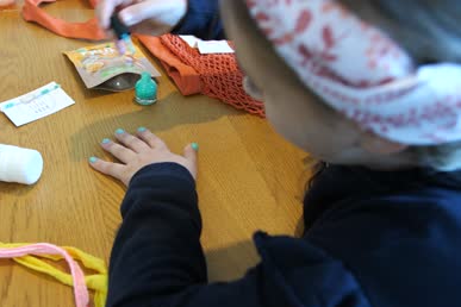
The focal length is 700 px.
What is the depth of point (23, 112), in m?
0.830
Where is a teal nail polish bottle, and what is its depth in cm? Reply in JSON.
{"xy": [145, 89], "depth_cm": 85.2}
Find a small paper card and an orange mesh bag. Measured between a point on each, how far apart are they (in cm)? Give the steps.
Small paper card: at (36, 104), depth ≈ 84.5 cm
Orange mesh bag: at (203, 71), depth ≈ 88.8 cm
Difference in the image plane ≈ 20.6 cm
Depth difference = 88.8 - 84.5 = 4.3 cm
Distance = √(difference in the image plane² + depth difference²) = √(20.6² + 4.3²) = 21.0 cm
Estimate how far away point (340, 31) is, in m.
0.513
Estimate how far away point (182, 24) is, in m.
0.852
